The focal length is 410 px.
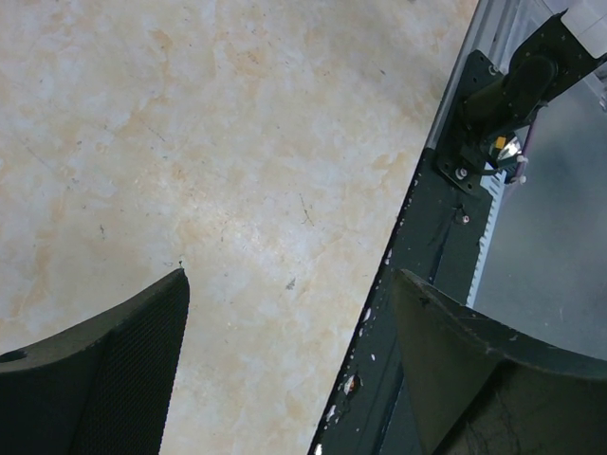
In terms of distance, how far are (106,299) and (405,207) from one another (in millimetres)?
301

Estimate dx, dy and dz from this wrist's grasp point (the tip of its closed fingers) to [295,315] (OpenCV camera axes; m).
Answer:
(-0.002, 0.056, 0.204)

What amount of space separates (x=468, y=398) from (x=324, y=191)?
0.31m

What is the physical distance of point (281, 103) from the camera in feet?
1.25

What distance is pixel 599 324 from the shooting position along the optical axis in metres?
0.59

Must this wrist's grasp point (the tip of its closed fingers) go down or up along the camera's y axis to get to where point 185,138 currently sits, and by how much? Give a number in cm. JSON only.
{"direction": "up", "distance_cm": 9.1}

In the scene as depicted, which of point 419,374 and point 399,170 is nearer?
point 419,374

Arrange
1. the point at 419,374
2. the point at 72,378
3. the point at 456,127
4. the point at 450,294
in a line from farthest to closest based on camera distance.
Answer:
the point at 456,127 → the point at 450,294 → the point at 419,374 → the point at 72,378

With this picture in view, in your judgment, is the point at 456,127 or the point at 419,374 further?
the point at 456,127

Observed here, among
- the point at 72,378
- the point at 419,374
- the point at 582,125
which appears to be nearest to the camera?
the point at 72,378

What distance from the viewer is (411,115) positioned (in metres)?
0.47

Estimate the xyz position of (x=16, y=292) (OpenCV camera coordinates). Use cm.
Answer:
(-18.4, 4.2, 25.4)

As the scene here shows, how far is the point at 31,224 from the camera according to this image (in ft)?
0.87

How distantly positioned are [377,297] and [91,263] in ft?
0.83

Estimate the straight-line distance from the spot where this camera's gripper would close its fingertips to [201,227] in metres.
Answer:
0.19

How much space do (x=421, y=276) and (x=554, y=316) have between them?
0.774 feet

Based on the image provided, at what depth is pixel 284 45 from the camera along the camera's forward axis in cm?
39.3

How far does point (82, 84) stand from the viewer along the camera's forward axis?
294 mm

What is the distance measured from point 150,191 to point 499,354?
0.924ft

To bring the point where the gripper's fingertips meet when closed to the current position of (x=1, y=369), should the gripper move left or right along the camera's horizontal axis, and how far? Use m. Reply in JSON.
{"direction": "left", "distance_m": 0.040}

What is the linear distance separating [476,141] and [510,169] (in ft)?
0.28

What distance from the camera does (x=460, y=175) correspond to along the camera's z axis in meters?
0.48

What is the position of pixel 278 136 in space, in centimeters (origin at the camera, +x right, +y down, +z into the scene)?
(-2.3, -8.2, 37.3)

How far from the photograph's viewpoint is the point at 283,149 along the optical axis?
0.37 m

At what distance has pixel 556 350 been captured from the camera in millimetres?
79

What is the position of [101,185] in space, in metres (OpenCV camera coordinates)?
(-0.146, -0.030, 0.290)

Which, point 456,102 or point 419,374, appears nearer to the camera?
point 419,374
